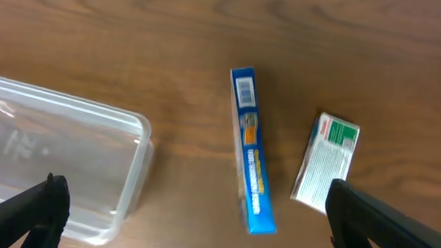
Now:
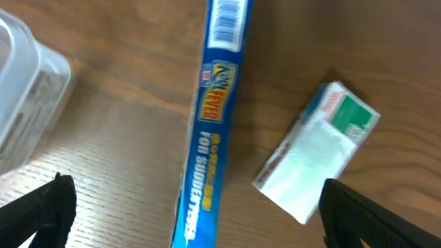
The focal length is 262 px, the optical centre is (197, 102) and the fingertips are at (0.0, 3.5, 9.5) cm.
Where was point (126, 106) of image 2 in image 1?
[191, 160]
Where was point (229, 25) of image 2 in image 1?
[247, 94]
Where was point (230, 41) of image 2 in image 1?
[250, 102]
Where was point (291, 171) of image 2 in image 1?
[313, 179]
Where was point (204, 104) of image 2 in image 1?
[245, 136]
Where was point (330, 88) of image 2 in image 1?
[321, 118]
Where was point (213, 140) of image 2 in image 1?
[255, 153]
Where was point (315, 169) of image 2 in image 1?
[329, 175]
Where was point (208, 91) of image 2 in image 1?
[245, 129]
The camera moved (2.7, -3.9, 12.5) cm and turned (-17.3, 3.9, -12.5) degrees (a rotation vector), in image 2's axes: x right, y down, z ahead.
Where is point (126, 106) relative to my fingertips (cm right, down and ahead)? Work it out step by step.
Match in image 1: (191, 160)
Lens distortion: small
With the camera's turn undone = (191, 160) rotated by (17.3, -3.9, 12.5) degrees = (170, 76)
Disparity in x = 170 - 126 = 44 px
Pixels from centre = 170 - 197 = -27 px
Depth = (focal length * move right - pixels from centre * move ahead) / disparity = (262 * 2.7 - (-27) * 12.5) / 44 = (707.4 - (-337.5)) / 44 = 1044.9 / 44 = 23.7 cm
Right of the camera = (x - centre x) * depth / focal length = (126 - 197) * 23.7 / 262 = -6.4 cm
Down from the camera = (y - centre y) * depth / focal length = (106 - 102) * 23.7 / 262 = 0.4 cm
Offset = (right, down, depth) - fingertips = (-6.4, 0.4, 23.7) - (0.0, 3.5, 9.5) = (-6.4, -3.1, 14.2) cm
Between the fingers? no
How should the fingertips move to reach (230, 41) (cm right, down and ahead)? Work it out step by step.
Match in image 1: (250, 102)
Lens distortion: small
With the camera's turn undone = (250, 102) rotated by (17.3, -3.9, 12.5) degrees = (241, 32)
Disparity in x = 241 - 230 = 11 px
Pixels from centre = 241 - 197 = 44 px
Depth = (focal length * move right - pixels from centre * move ahead) / disparity = (262 * 2.7 - 44 * 12.5) / 11 = (707.4 - 550) / 11 = 157.4 / 11 = 14.3 cm
Right of the camera = (x - centre x) * depth / focal length = (230 - 197) * 14.3 / 262 = 1.8 cm
Down from the camera = (y - centre y) * depth / focal length = (41 - 102) * 14.3 / 262 = -3.3 cm
Offset = (right, down, depth) - fingertips = (1.8, -3.3, 14.3) - (0.0, 3.5, 9.5) = (1.8, -6.8, 4.8) cm
Between the fingers? no
